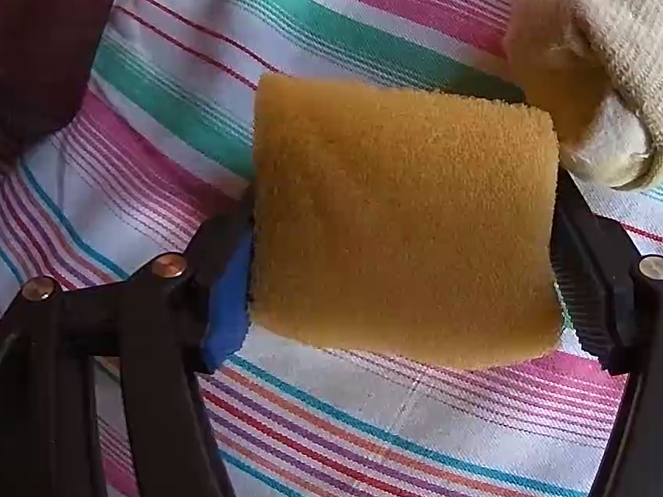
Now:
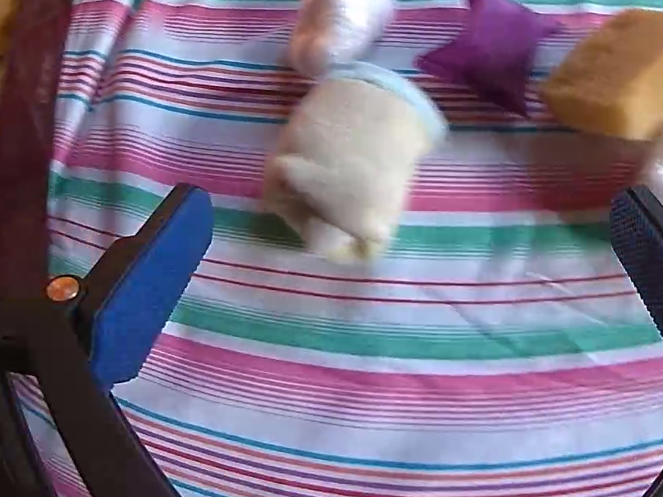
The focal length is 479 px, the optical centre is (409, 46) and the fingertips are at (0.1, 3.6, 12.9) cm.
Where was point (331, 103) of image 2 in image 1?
out of view
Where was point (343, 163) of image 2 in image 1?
out of view
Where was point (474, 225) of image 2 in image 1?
out of view
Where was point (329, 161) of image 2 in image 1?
[647, 16]
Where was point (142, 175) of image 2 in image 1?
out of view
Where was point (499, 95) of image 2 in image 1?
out of view
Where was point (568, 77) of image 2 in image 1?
out of view
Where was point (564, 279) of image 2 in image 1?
out of view
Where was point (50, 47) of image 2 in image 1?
out of view
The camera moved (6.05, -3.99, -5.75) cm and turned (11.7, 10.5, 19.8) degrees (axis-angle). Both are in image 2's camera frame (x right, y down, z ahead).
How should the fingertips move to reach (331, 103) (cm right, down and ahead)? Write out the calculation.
Match in image 1: out of view, so can't triangulate
Depth by eye ≈ 17.4 cm
Right of the camera = (x - centre x) · depth / focal length = (331 - 409) · 17.4 / 479 = -2.8 cm
Down from the camera = (y - centre y) · depth / focal length = (103 - 46) · 17.4 / 479 = 2.1 cm
From the fingertips = (right, down, depth) - fingertips = (-2.8, 2.1, 17.4) - (0.1, 3.6, 12.9) = (-2.9, -1.5, 4.5) cm
Is that point where the fingertips would close? no
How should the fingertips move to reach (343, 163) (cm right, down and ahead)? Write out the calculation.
Match in image 1: out of view, so can't triangulate
Depth by eye ≈ 15.9 cm
Right of the camera ≈ -2.3 cm
Down from the camera ≈ 4.0 cm
From the fingertips = (right, down, depth) - fingertips = (-2.3, 4.0, 15.9) - (0.1, 3.6, 12.9) = (-2.4, 0.4, 3.0) cm
Is that point where the fingertips would close? no
